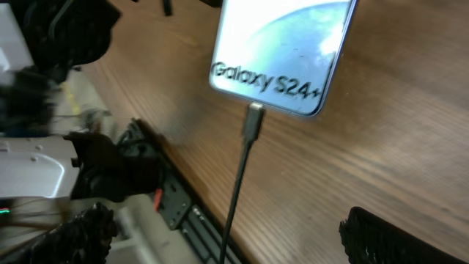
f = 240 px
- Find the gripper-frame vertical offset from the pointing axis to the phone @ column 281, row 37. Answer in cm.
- It's 6.4 centimetres up.
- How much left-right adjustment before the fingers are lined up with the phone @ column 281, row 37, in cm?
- 2.5 centimetres to the right.
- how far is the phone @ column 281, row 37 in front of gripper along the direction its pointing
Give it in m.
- 0.062 metres or so.
